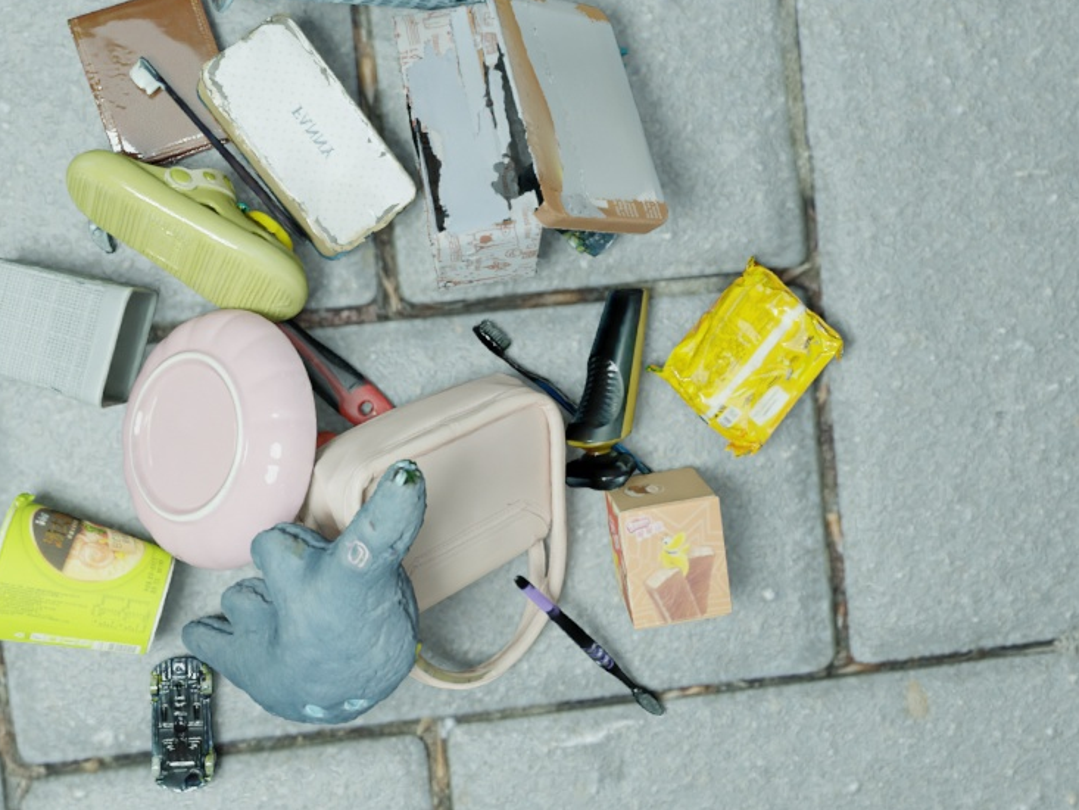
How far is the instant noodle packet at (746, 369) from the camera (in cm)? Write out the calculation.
Opposite edges: (801, 300), (695, 413)
Physical span ≈ 12.3 cm
Span in pixels = √((801 − 695)² + (413 − 300)²) = 155 px
Focal length ≈ 1350 px
Distance = focal length × physical span ÷ span in pixels = 1350 × 12.3 ÷ 155 = 107.1 cm
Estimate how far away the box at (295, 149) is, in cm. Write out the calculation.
Opposite edges: (237, 40), (379, 230)
Physical span ≈ 17.6 cm
Span in pixels = √((379 − 237)² + (230 − 40)²) = 237 px
Distance = focal length × physical span ÷ span in pixels = 1350 × 17.6 ÷ 237 = 100.3 cm
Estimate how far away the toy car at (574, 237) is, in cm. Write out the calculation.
Opposite edges: (517, 177), (605, 250)
Physical span ≈ 8.9 cm
Span in pixels = √((605 − 517)² + (250 − 177)²) = 114 px
Distance = focal length × physical span ÷ span in pixels = 1350 × 8.9 ÷ 114 = 105.4 cm
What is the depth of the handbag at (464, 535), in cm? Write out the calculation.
Opposite edges: (466, 382), (464, 688)
Physical span ≈ 23.1 cm
Span in pixels = √((466 − 464)² + (688 − 382)²) = 306 px
Distance = focal length × physical span ÷ span in pixels = 1350 × 23.1 ÷ 306 = 101.9 cm
